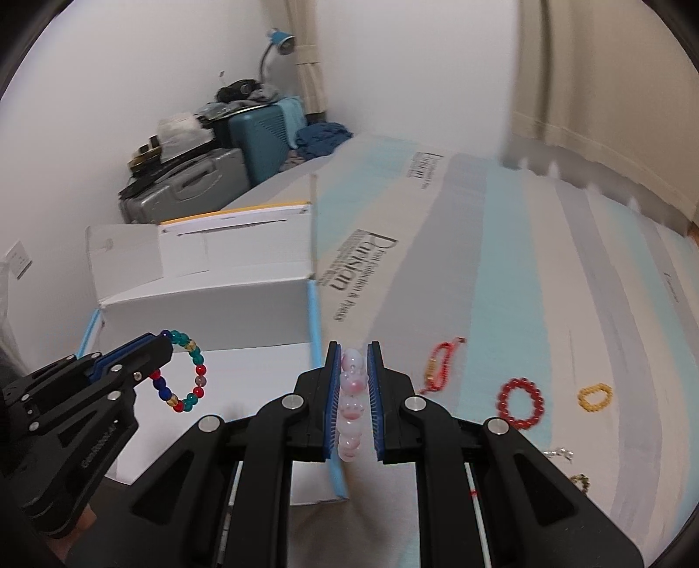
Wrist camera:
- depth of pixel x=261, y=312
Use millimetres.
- About 322 millimetres
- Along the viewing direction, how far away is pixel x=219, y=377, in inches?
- About 13 inches
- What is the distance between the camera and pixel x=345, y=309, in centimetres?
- About 42 centimetres
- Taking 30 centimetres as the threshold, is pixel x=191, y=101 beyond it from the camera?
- Yes
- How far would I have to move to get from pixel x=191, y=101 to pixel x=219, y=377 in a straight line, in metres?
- About 1.06 metres
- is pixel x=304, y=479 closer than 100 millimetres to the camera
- No
